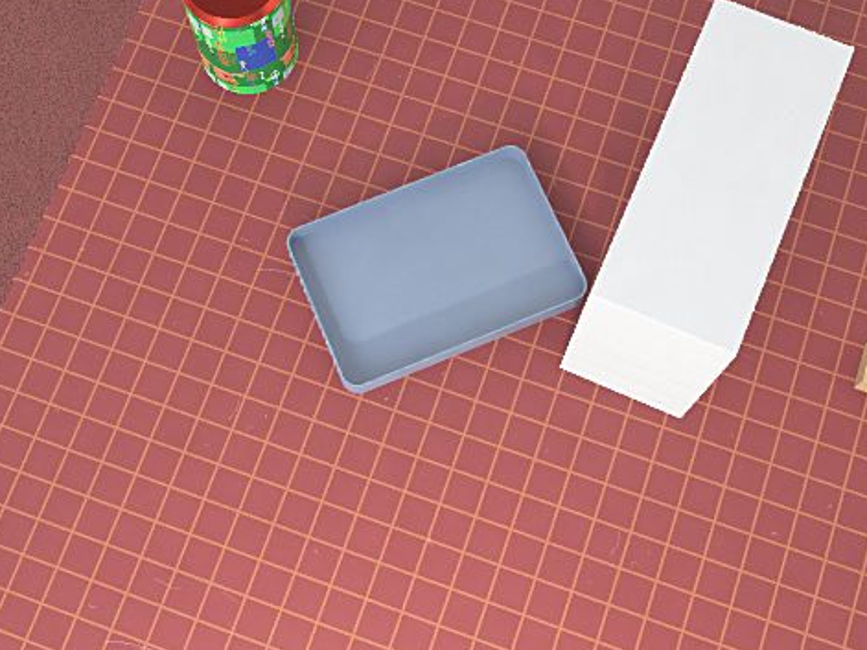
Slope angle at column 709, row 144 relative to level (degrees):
0°
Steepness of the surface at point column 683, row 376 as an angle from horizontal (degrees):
90°
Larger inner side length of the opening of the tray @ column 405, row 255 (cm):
18.3 cm
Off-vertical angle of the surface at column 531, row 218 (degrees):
90°
